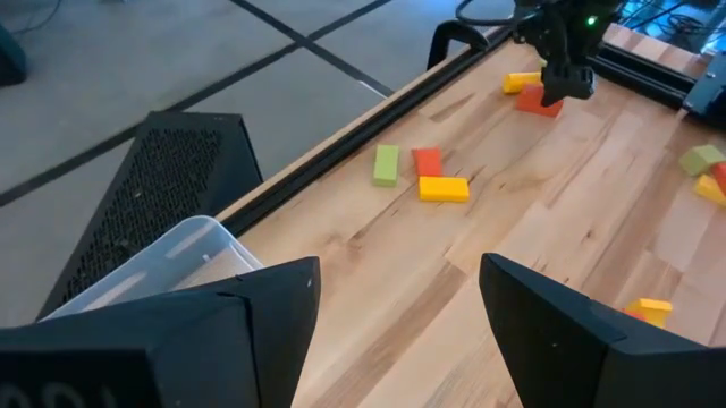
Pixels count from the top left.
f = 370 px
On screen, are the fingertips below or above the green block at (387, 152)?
Below.
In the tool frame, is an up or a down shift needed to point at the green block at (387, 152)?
down
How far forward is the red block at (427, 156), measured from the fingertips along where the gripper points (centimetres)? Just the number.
38.9
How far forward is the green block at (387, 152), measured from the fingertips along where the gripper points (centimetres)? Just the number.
39.8
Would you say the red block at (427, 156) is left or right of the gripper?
right
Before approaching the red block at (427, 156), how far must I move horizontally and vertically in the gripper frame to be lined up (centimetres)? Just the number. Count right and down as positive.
(6.9, 4.8)
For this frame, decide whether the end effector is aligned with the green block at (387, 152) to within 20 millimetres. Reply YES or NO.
NO.
